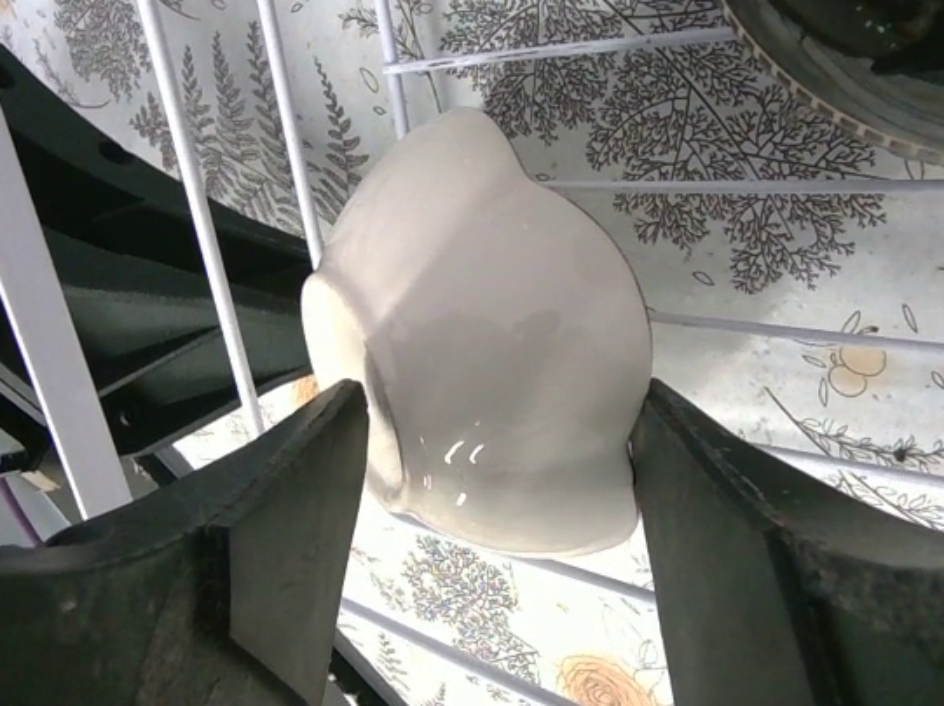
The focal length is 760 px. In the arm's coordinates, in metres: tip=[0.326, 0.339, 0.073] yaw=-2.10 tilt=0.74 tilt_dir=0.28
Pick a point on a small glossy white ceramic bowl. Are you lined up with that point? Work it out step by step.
Small glossy white ceramic bowl: at (478, 326)
Going straight down, the gripper lands at: (496, 392)
Offset right in the picture ≈ 0.005 m, after correcting for the viewing angle (in raw pixels, the point is left of the landing spot)
Offset up in the picture ≈ 0.021 m
Picture right, in the arm's axes = (cos(yaw), sin(yaw)) = (cos(-2.10), sin(-2.10)) = (-0.505, -0.863)
Picture up, in the arm's axes = (-sin(yaw), cos(yaw)) = (0.863, -0.505)
Move = offset right * picture right + offset up * picture up = 0.005 * (-0.505, -0.863) + 0.021 * (0.863, -0.505) = (0.016, -0.015) m
Goal = tip + move = (0.326, 0.339) + (0.016, -0.015) = (0.342, 0.324) m
Length of the move = sqrt(0.016^2 + (-0.015)^2) = 0.022 m
Lined up (within 0.02 m)? 0.022 >= 0.02, so no
